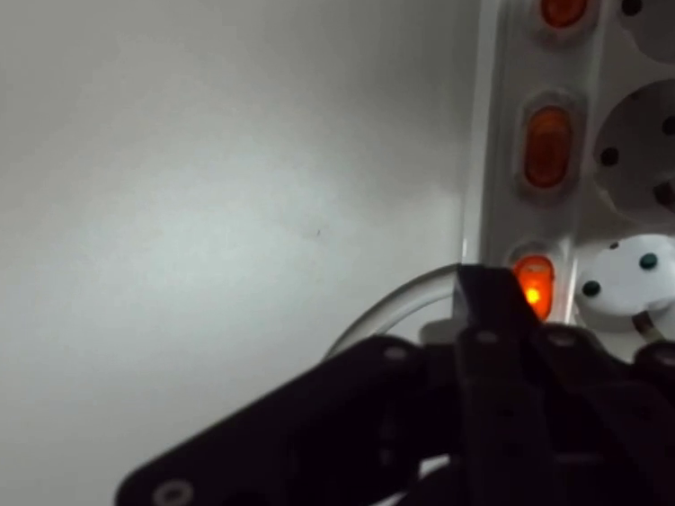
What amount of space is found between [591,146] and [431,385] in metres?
0.09

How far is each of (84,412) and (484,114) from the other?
198mm

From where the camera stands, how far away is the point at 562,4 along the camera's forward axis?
6.33 inches

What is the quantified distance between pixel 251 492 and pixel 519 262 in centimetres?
12.0

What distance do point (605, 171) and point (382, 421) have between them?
11.1cm

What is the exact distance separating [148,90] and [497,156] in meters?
0.12

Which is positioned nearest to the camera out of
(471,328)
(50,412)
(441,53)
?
(471,328)

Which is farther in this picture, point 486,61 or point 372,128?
point 372,128

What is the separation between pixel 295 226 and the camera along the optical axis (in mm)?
234

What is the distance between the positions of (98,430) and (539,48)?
0.730 feet

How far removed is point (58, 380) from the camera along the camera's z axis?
0.27 metres

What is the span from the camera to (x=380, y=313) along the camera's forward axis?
243 mm

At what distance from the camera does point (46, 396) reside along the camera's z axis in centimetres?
26.9

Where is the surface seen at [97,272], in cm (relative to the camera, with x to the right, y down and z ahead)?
(-8.8, 0.7, 24.6)

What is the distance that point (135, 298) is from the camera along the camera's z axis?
250mm

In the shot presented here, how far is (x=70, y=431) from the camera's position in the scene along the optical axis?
276 millimetres

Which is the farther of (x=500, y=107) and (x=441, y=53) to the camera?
(x=441, y=53)

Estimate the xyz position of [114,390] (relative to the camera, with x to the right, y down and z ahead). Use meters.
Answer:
(-0.088, 0.054, 0.266)

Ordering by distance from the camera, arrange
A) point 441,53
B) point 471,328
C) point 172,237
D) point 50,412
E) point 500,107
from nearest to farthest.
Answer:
point 471,328 → point 500,107 → point 441,53 → point 172,237 → point 50,412

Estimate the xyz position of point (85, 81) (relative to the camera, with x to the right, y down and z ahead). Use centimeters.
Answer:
(-8.2, -5.6, 21.9)

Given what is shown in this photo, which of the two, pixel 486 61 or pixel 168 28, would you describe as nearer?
pixel 486 61

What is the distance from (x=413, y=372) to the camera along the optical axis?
0.12 meters

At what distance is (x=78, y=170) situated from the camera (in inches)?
9.11
